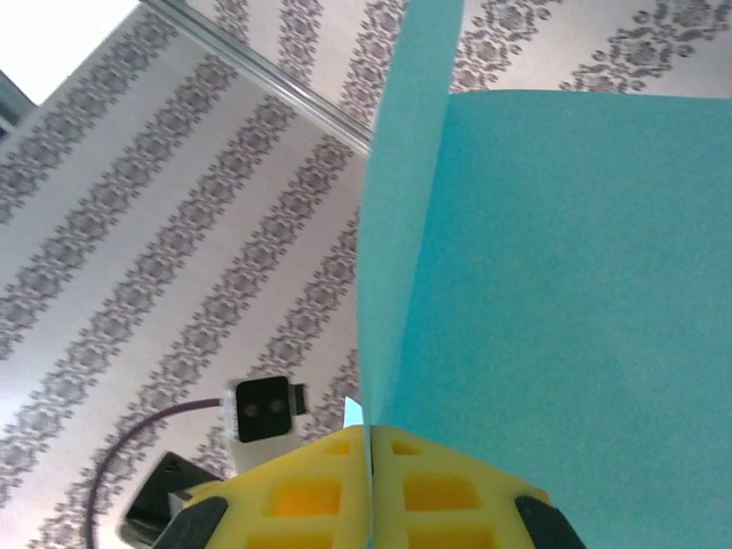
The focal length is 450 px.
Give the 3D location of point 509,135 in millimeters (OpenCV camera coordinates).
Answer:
(45, -45, 140)

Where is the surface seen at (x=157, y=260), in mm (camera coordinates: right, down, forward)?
(-366, -34, 785)

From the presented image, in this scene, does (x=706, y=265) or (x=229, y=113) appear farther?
(x=229, y=113)

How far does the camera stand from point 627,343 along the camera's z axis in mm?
119

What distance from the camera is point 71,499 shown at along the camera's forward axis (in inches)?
27.60

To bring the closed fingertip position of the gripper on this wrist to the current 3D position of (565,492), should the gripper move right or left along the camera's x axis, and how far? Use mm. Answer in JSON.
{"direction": "right", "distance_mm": 50}

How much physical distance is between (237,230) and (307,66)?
1.058 ft

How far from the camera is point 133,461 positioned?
2.372 ft

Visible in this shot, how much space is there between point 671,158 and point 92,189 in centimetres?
87.2

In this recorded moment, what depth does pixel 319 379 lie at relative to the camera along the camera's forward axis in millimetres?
814

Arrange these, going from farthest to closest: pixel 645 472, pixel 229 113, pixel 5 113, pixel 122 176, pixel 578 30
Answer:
pixel 5 113, pixel 229 113, pixel 122 176, pixel 578 30, pixel 645 472

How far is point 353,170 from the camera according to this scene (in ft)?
2.935

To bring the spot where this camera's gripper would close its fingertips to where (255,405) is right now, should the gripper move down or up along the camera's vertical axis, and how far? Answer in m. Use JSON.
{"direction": "down", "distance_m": 0.049}

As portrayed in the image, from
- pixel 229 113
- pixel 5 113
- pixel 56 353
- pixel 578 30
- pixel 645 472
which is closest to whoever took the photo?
pixel 645 472

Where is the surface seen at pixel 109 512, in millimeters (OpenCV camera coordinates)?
(-408, 371, 706)

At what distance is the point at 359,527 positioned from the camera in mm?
58

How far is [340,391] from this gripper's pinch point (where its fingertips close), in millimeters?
746

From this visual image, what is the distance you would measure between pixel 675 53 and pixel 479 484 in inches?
21.71

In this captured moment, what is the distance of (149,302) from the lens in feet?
2.531

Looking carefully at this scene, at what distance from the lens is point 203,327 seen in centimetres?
78.5

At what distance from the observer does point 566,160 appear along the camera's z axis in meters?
0.134

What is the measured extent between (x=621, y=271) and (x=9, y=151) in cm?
95.2

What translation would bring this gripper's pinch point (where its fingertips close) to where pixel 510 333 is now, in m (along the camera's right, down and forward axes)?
(0.040, -0.020, 0.032)

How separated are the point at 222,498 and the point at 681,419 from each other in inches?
4.39
